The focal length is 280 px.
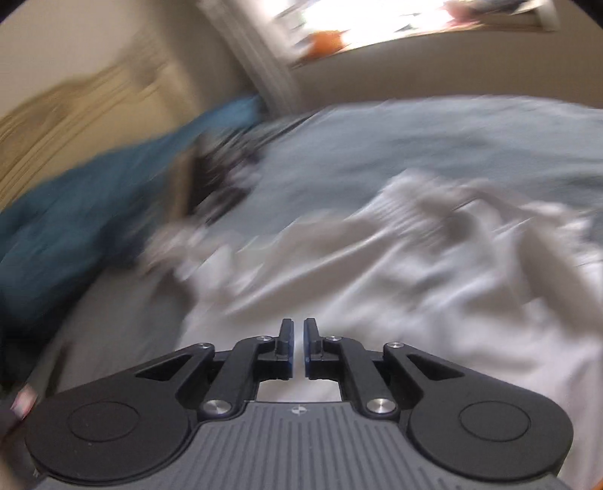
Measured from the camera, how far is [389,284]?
0.841 feet

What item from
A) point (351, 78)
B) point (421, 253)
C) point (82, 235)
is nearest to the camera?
point (421, 253)

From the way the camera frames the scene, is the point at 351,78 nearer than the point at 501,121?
No

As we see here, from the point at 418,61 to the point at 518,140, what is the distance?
96.9cm

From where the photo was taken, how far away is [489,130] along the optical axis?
372 millimetres

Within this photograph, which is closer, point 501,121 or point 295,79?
point 501,121

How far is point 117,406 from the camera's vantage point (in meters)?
0.049

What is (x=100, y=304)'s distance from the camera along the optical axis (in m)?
0.532

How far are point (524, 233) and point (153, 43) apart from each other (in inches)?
66.62

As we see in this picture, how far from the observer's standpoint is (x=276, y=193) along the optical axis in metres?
0.505

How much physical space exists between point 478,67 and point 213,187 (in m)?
1.165

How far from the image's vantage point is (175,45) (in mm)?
1100

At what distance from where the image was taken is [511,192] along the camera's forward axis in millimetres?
265

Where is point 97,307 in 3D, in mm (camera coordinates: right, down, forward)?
(-474, 118, 528)

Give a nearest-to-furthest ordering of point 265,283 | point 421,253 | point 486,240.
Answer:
point 486,240 → point 421,253 → point 265,283

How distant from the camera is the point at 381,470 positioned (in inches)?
1.51

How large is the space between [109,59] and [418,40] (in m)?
1.485

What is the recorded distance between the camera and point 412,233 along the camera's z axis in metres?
0.285

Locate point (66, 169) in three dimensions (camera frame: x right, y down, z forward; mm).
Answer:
(-1043, -397, 891)

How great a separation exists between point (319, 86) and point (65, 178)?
135.9cm

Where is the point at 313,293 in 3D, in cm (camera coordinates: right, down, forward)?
(1.5, 3.7, 29.1)

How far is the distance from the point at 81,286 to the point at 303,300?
73.3cm
